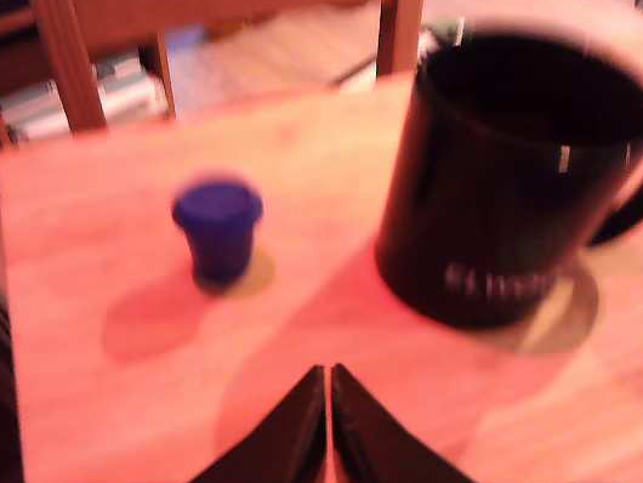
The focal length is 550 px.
> More than 0.2 m between the camera and the spot at <324, 4>?
yes
> Depth to the dark blue capsule at <217, 226>, please. I need it in metres.
0.209
> Compared with the spot at <335, 443>, is the spot at <612, 45> farther from the camera?
yes
> Is the spot at <243, 257> nearer the camera than the spot at <421, 199> is?
no
> What's the camera depth reading for the spot at <72, 212>, in metres?
0.263
> is the spot at <41, 272> closer than 0.55 m to the camera
yes
